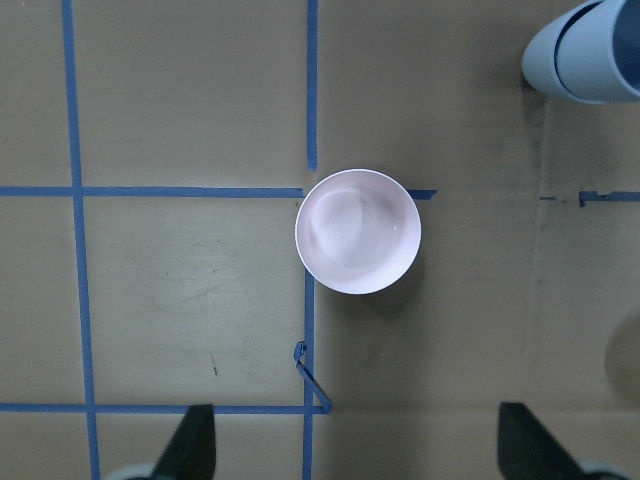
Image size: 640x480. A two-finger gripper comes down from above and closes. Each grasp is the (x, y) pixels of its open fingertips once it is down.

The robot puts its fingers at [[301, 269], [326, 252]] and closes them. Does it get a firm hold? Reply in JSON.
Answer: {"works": true}

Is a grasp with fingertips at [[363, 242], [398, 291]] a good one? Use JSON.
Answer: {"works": true}

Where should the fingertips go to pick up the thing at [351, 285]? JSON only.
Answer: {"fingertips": [[372, 218], [416, 192]]}

